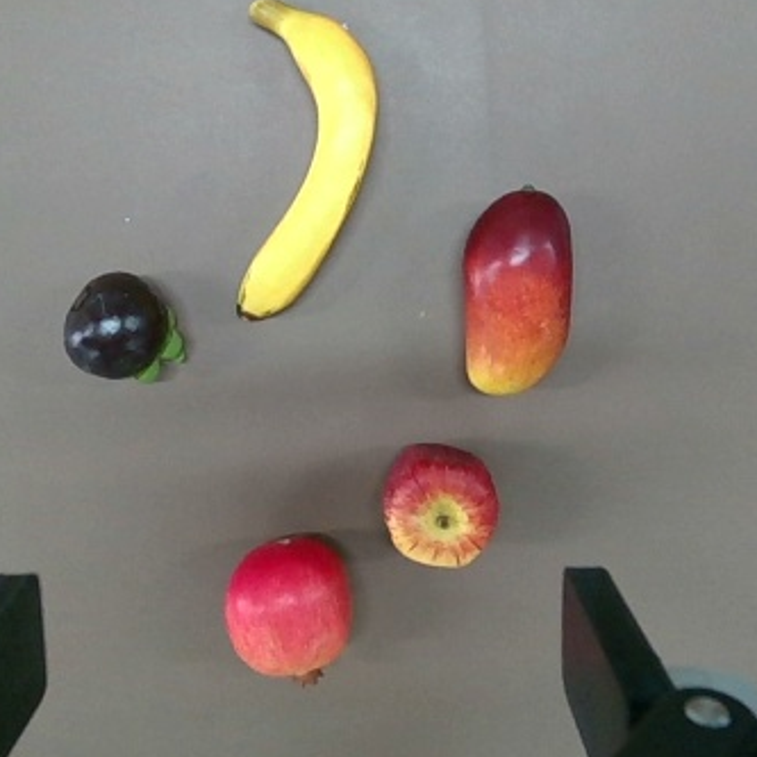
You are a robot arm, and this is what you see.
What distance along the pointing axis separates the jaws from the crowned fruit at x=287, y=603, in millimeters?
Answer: 325 mm
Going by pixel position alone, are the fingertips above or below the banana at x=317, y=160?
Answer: below
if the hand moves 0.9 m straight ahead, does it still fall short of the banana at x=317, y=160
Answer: no
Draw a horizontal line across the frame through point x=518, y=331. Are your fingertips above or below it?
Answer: below
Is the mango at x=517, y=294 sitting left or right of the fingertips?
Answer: right
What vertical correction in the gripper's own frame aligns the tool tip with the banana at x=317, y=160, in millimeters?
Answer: up 88 mm
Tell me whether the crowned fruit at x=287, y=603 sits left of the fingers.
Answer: yes
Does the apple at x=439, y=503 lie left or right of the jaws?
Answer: right
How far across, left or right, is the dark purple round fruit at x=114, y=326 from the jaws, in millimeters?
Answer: left 130 mm
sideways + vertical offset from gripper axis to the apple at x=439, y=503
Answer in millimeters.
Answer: right 53 mm and down 106 mm
